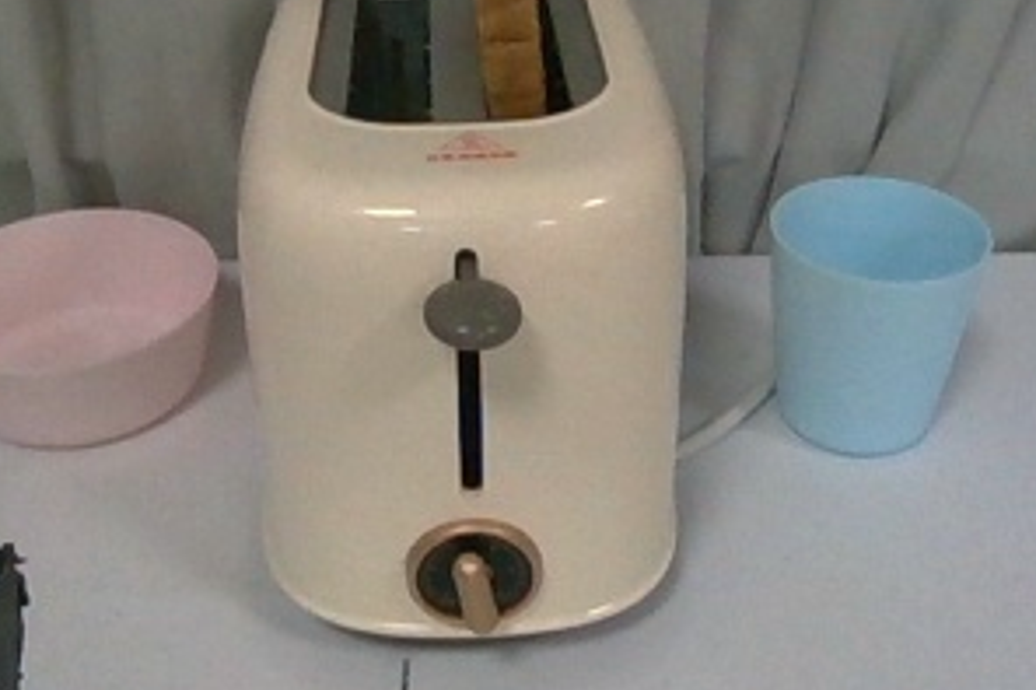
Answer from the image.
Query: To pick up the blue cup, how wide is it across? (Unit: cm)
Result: 6.4 cm
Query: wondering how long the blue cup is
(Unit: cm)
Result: 10.0 cm
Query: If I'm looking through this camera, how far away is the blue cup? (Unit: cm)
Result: 46.5 cm
